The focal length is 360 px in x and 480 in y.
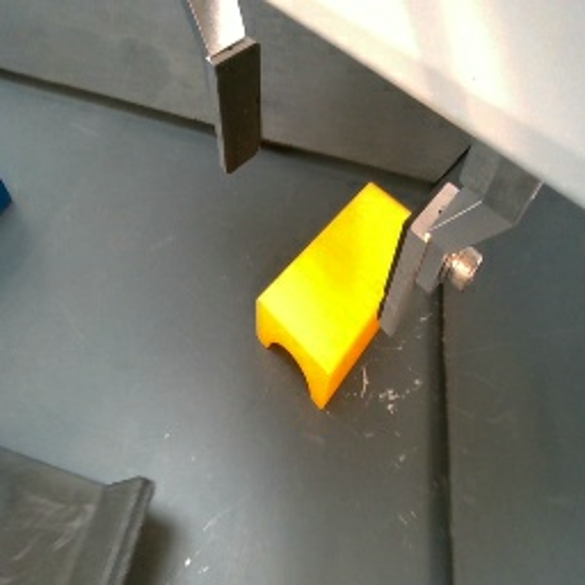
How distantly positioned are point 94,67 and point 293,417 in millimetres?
269

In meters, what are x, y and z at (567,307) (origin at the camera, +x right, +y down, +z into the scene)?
(0.127, 0.004, 0.160)

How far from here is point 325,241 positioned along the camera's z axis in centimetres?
20.0

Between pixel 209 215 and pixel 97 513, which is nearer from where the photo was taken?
pixel 97 513

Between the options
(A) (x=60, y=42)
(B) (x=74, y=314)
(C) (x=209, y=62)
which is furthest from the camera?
(A) (x=60, y=42)

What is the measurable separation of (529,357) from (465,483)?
0.052m

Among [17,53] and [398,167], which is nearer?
[398,167]

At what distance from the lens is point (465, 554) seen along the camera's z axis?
14.2 centimetres

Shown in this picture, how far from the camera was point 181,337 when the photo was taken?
0.199 m

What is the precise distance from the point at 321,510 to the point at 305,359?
0.051 m

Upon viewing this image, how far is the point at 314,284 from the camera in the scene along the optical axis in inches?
7.28

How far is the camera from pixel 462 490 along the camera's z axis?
0.154 meters

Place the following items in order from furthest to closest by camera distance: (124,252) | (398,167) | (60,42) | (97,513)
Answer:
(60,42)
(398,167)
(124,252)
(97,513)

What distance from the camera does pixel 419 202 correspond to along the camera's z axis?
0.261 meters

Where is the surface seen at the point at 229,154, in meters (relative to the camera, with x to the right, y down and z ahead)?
(-0.023, -0.043, 0.145)

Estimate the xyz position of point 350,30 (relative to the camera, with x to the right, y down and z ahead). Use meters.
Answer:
(0.015, -0.046, 0.082)

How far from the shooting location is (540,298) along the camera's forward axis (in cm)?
17.0

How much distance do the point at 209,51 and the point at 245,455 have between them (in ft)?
0.428

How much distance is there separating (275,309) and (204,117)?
0.534ft

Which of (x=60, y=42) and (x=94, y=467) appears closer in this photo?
(x=94, y=467)

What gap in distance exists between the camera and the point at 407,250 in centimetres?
10.9

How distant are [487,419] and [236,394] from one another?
4.70 inches

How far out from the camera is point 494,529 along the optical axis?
5.48 inches
